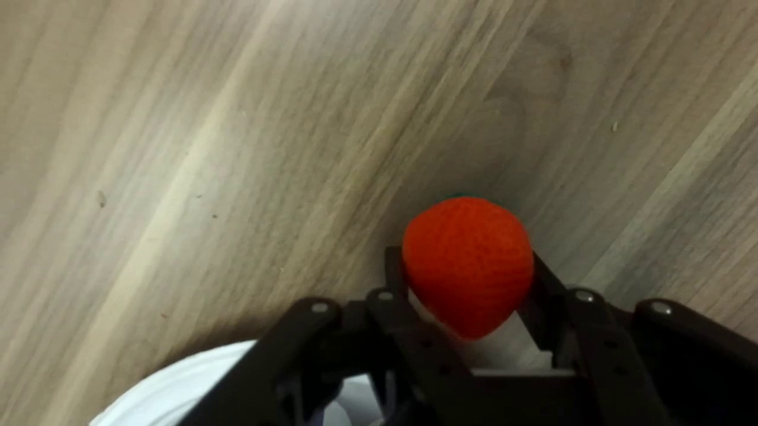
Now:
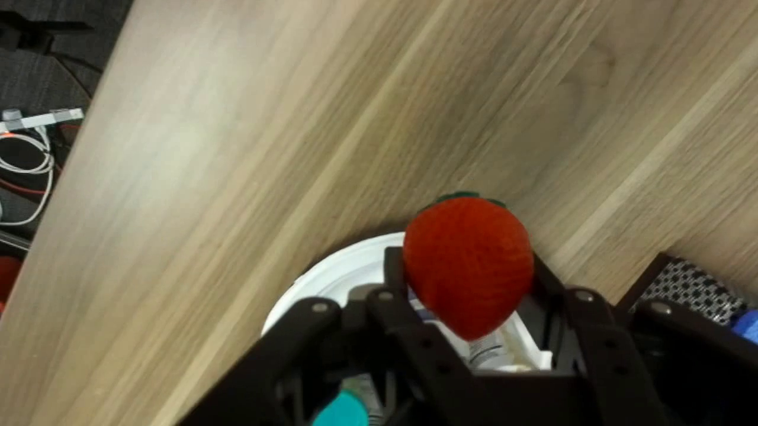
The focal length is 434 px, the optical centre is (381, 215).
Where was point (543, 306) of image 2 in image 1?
on the gripper
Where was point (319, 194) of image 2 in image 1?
[136, 280]
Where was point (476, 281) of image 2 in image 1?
moved
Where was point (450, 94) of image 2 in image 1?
[316, 121]
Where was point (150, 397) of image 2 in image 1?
out of view
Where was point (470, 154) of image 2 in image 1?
[362, 211]
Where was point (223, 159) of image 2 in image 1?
out of view
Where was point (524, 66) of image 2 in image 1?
[426, 73]
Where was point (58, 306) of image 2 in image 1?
out of view
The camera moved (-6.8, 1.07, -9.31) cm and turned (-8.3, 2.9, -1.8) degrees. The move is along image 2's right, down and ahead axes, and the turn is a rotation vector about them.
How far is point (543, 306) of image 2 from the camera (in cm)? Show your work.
In image 1: it moves with the camera, so can't triangulate
Estimated depth ≈ 13.6 cm
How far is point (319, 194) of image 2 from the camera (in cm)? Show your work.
In image 1: (136, 280)
Lens distortion: small
Without the rotation = (136, 280) rotated by (8.3, -2.9, 1.8) degrees = (108, 209)
Disparity in x = 108 - 319 = -211 px
Pixels from centre = 108 - 381 = -273 px
Depth = (focal length × move right - pixels from centre × move ahead) / disparity = (434 × (-6.8) - (-273) × (-9.31)) / (-211) = (-2951.2 - 2541.63) / (-211) = -5492.83 / (-211) = 26.0 cm
